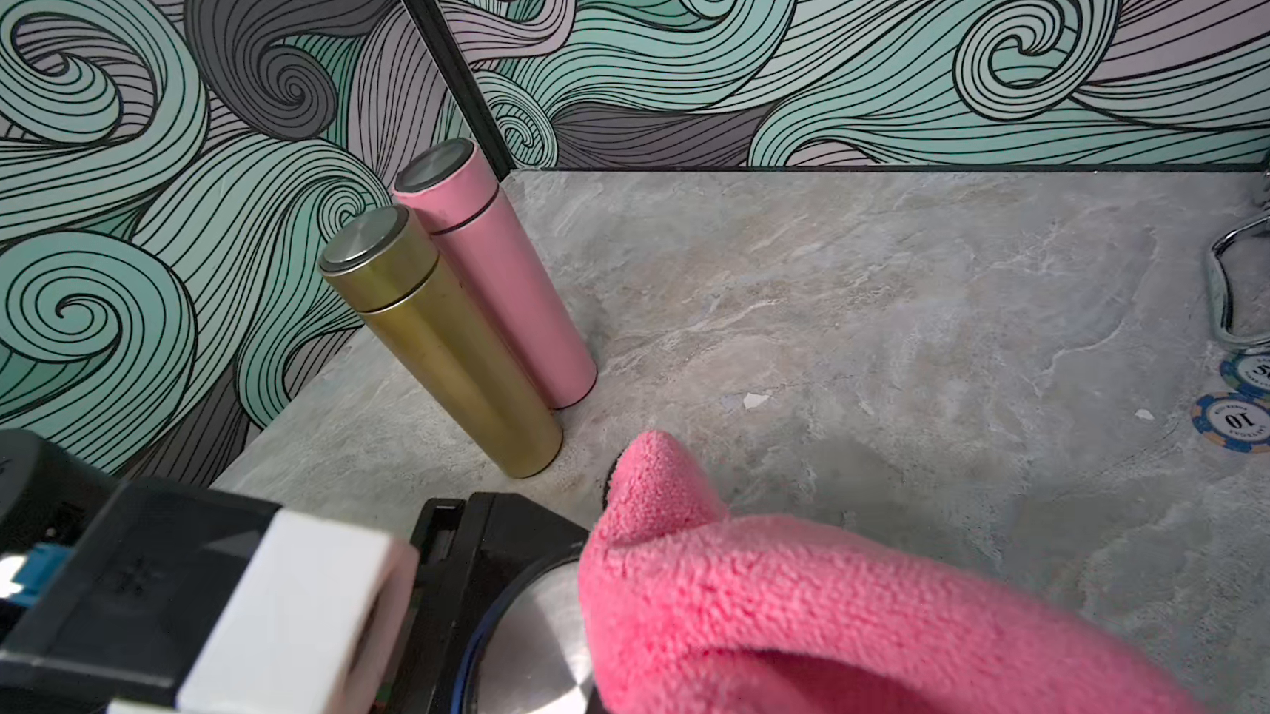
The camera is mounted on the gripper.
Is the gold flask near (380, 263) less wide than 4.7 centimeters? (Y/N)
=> N
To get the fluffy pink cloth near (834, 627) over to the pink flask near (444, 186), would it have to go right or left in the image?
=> left
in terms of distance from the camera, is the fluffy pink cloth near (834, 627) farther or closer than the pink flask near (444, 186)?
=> closer
